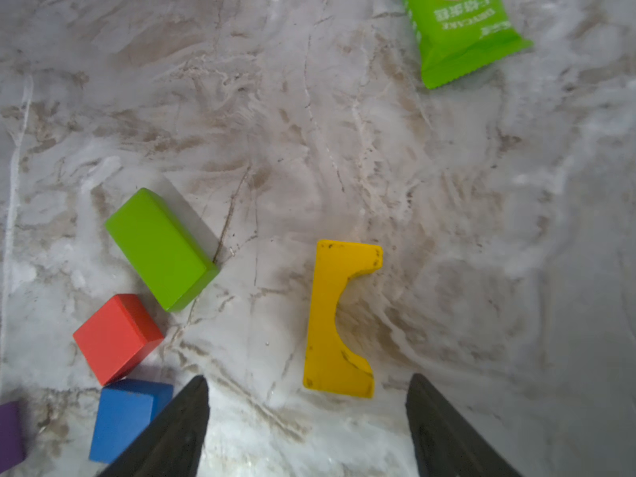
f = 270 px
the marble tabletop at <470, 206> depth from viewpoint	15 centimeters
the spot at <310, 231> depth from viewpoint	15 centimeters
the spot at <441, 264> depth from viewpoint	14 centimeters
